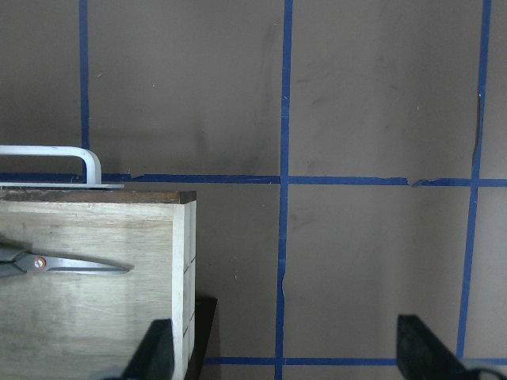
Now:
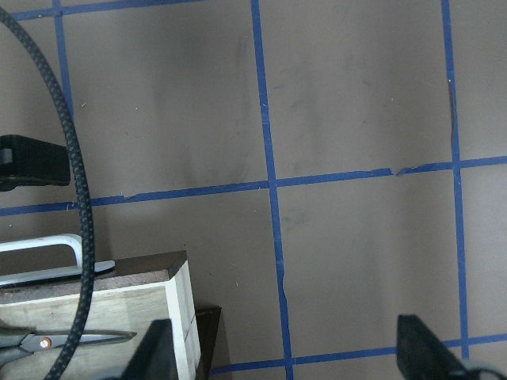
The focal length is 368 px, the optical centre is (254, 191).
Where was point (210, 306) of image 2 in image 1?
[207, 297]
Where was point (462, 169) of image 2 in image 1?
[480, 188]
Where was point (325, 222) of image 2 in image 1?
[333, 226]
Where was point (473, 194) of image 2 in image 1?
[488, 214]
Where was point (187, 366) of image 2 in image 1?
[180, 360]
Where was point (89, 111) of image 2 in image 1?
[104, 83]
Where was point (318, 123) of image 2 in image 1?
[339, 123]
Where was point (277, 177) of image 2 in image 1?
[290, 174]
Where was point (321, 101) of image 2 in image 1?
[344, 101]
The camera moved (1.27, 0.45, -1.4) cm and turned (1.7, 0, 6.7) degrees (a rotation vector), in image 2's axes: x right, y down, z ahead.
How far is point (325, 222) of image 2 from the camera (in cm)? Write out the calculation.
In image 1: (333, 226)
Lens distortion: small
With the camera's turn undone = (333, 226) rotated by (-1.7, 0, -6.7) degrees = (337, 228)
Shift in x = 337 - 325 = 12 px
Pixels from centre = 337 - 254 = 83 px
Depth = (focal length * move right - pixels from centre * move ahead) / shift = (368 * 1.27 - 83 * (-1.4)) / 12 = (467.36 - (-116.2)) / 12 = 583.56 / 12 = 48.6 cm
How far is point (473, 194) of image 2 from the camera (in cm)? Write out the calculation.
In image 1: (488, 214)
Lens distortion: small
With the camera's turn undone = (488, 214) rotated by (-1.7, 0, -6.7) degrees = (490, 197)
Shift in x = 490 - 473 = 17 px
Pixels from centre = 490 - 254 = 236 px
Depth = (focal length * move right - pixels from centre * move ahead) / shift = (368 * 1.27 - 236 * (-1.4)) / 17 = (467.36 - (-330.4)) / 17 = 797.76 / 17 = 46.9 cm
